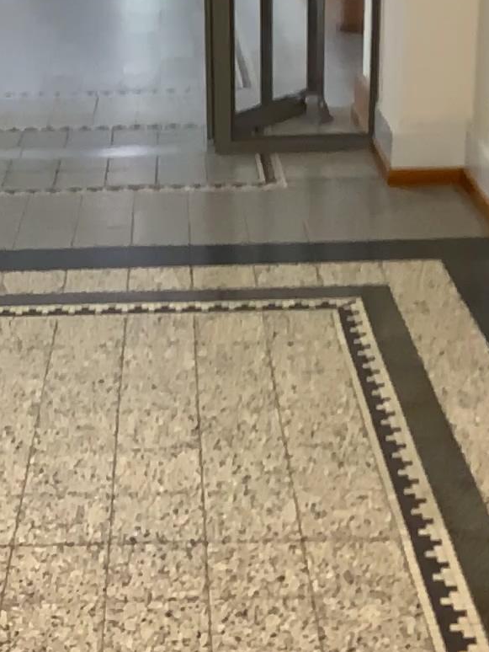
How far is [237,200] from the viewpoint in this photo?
4887 millimetres

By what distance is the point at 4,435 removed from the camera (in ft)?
10.7

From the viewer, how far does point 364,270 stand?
430cm

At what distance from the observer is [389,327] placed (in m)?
3.88

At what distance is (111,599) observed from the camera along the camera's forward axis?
2656mm

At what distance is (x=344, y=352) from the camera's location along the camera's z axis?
3.72 m

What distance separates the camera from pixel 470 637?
8.33 ft

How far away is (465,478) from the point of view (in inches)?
121

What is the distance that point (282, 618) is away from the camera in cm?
260
